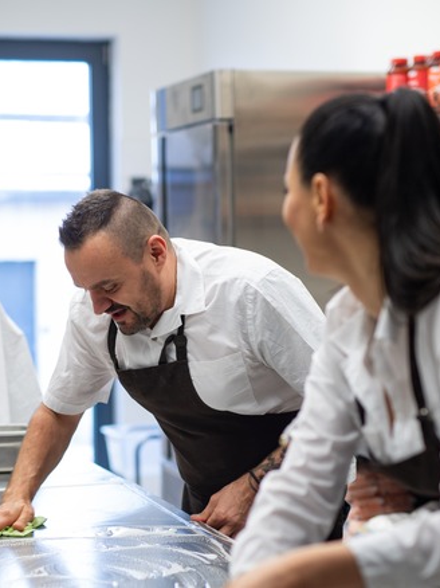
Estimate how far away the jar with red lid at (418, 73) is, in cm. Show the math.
Opposite edges: (424, 55), (422, 92)
Real size ≈ 11.3 cm
Size in pixels = √((424 − 422)² + (92 − 55)²) = 37 px
Focal length ≈ 1100 px
Depth = focal length × real size / size in pixels = 1100 × 11.3 / 37 = 335.9 cm
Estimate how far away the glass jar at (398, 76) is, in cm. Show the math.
Opposite edges: (397, 57), (397, 89)
Real size ≈ 9.9 cm
Size in pixels = 89 − 57 = 32 px
Depth = focal length × real size / size in pixels = 1100 × 9.9 / 32 = 340.3 cm
